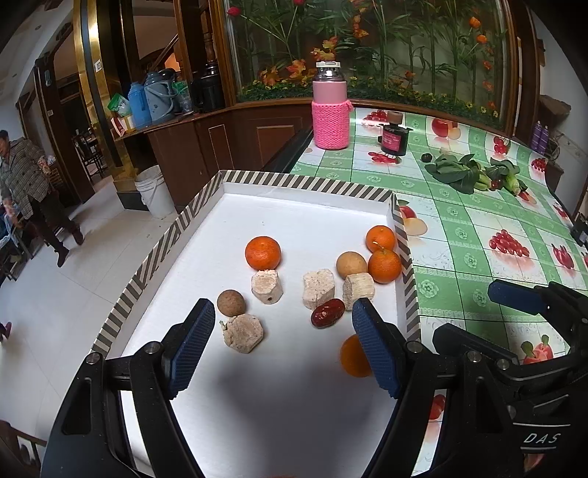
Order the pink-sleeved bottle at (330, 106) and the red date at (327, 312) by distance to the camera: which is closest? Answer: Closer: the red date
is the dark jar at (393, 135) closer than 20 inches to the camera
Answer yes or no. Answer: yes
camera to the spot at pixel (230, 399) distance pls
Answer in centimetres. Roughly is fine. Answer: 13 centimetres, roughly.
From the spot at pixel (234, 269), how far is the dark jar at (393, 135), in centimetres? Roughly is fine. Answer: About 40 centimetres.
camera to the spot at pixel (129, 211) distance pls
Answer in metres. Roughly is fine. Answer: It's 1.83 metres away.
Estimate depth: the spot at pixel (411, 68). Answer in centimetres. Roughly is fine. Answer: 83 centimetres.
